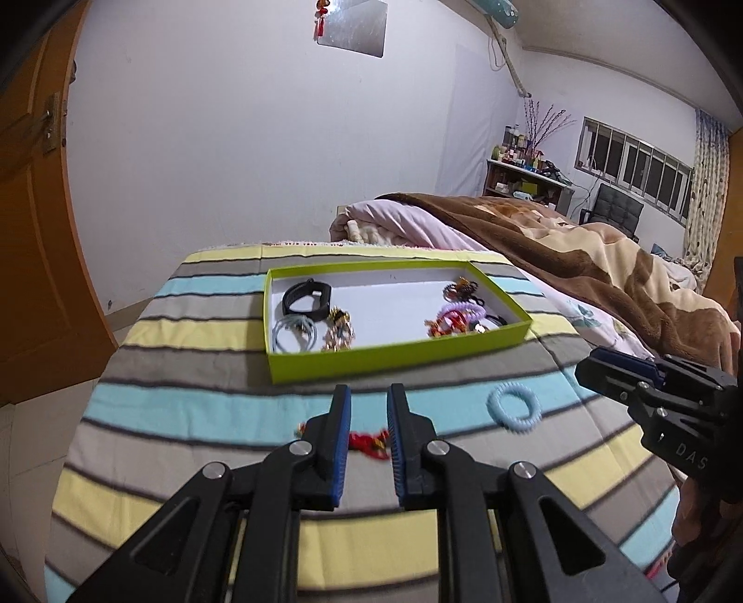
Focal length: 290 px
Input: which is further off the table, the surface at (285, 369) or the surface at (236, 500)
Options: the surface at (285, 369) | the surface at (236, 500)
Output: the surface at (236, 500)
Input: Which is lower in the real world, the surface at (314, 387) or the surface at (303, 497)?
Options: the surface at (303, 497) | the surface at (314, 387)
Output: the surface at (314, 387)
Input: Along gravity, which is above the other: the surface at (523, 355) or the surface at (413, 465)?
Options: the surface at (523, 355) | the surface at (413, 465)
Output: the surface at (413, 465)
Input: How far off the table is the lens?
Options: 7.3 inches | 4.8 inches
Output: 7.3 inches
